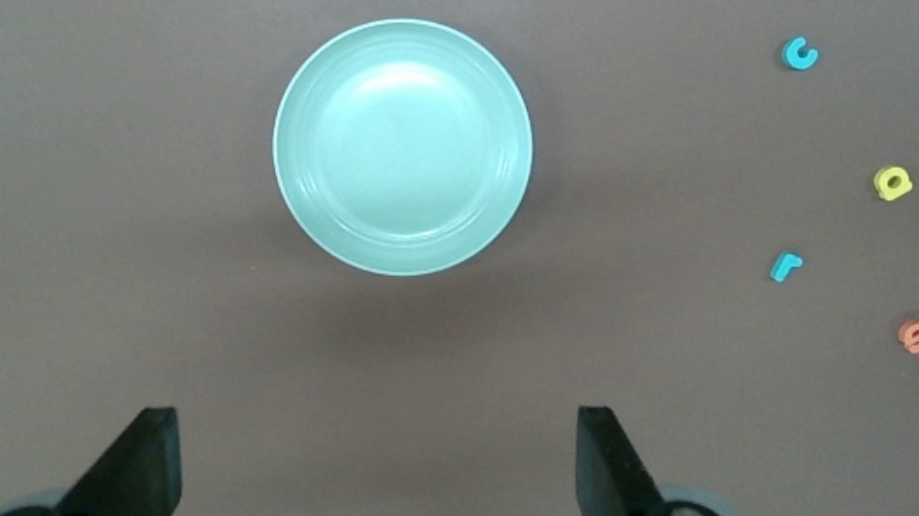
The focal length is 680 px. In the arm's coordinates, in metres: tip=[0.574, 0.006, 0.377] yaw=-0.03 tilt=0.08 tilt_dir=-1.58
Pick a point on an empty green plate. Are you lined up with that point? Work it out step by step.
Empty green plate: pixel (403, 147)
Where the gripper would land: (408, 166)
Error right in the image ≈ -0.003 m
Error up in the image ≈ 0.015 m
Image right, in the arm's axes = (cos(yaw), sin(yaw)) = (cos(-0.03), sin(-0.03)) = (1.000, -0.030)
Image up, in the arm's axes = (-sin(yaw), cos(yaw)) = (0.030, 1.000)
Move = error right × image right + error up × image up = -0.003 × (1.000, -0.030) + 0.015 × (0.030, 1.000) = (-0.003, 0.015) m
Goal = tip + move = (0.574, 0.006) + (-0.003, 0.015) = (0.571, 0.021) m
Distance to move = √((-0.003)² + 0.015²) = 0.015 m
Lined up (within 0.02 m)? 0.015 < 0.02, so yes
